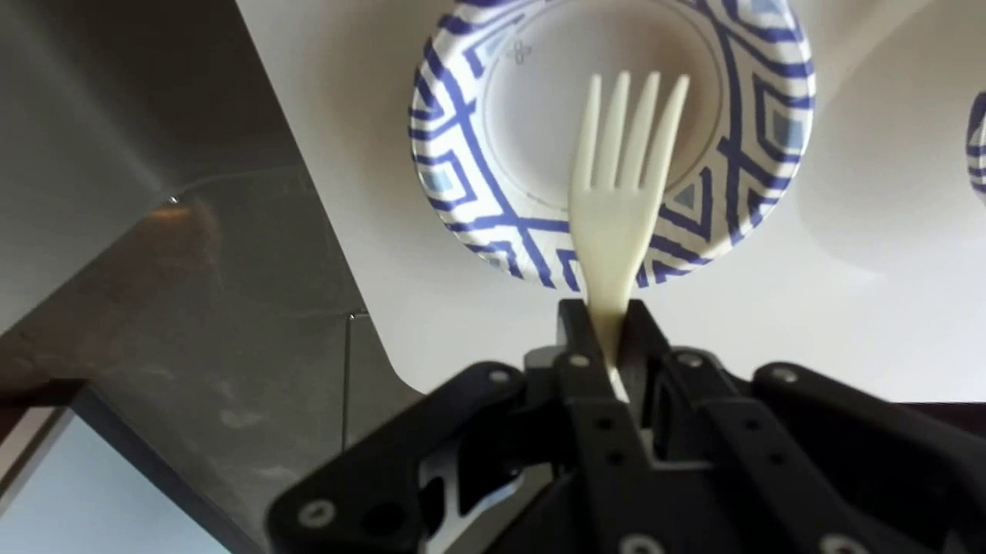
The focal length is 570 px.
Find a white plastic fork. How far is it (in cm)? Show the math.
Position in the image: (614, 206)
Opposite edges: (569, 221), (650, 237)
Size in pixels = sqrt((650 - 569)^2 + (237 - 221)^2) = 83 px
True size: about 2.4 cm
Distance from the camera = focal length * true size / size in pixels = 570 * 2.4 / 83 = 16.5 cm
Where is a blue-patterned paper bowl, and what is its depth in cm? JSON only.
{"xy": [514, 51], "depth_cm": 22.7}
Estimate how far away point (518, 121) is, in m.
0.249
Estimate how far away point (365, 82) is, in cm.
24.9
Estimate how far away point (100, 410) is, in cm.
172.4
